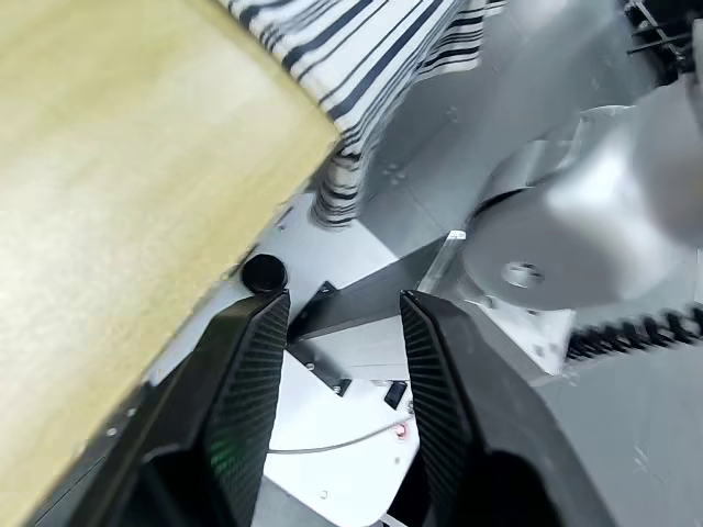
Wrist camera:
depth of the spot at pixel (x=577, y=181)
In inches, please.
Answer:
The spot at pixel (x=577, y=181) is at a depth of 7 in.
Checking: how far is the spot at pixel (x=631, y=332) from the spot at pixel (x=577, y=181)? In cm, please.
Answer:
distance from the spot at pixel (x=631, y=332) to the spot at pixel (x=577, y=181) is roughly 18 cm
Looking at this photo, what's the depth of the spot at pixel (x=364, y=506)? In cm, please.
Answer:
The estimated depth of the spot at pixel (x=364, y=506) from the camera is 63 cm.
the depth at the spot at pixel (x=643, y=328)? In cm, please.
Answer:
Seen from the camera, the spot at pixel (x=643, y=328) lies at a depth of 27 cm.
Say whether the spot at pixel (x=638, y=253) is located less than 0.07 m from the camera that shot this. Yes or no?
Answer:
No.
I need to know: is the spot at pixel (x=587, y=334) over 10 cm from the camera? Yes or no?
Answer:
Yes.
